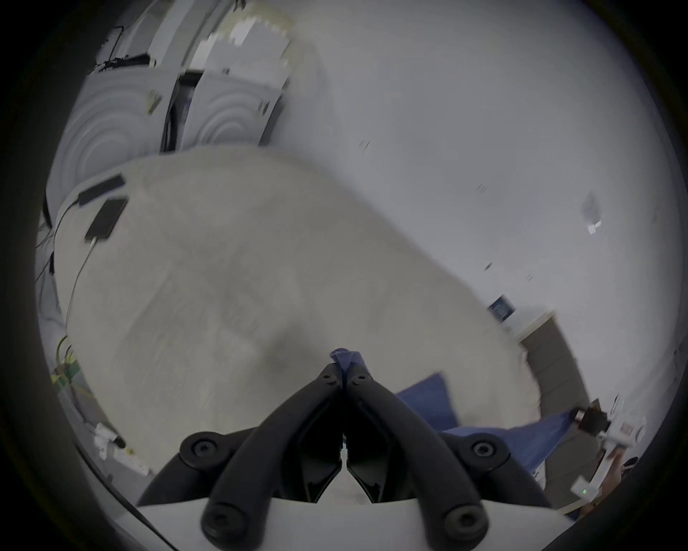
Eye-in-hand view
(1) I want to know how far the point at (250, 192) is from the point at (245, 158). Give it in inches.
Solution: I'd say 11.9 in.
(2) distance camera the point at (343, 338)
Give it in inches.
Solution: Approximately 15.3 in.
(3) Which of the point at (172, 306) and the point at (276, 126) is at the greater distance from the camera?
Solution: The point at (276, 126) is further.
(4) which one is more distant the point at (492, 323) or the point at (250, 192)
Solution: Farther: the point at (492, 323)
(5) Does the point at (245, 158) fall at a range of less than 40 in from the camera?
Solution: Yes
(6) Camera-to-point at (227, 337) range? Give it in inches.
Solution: Close to 10.7 in.
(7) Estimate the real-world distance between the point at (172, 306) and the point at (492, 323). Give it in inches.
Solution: I'd say 51.7 in.
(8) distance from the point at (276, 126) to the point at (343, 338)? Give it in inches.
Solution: That's roughly 54.2 in.
